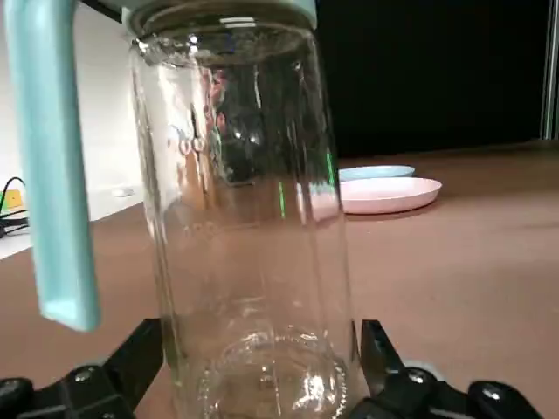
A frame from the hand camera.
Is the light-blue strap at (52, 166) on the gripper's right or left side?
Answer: left
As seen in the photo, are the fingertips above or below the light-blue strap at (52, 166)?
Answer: below
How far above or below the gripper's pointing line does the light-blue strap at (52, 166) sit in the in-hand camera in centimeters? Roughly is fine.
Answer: 7 centimeters up
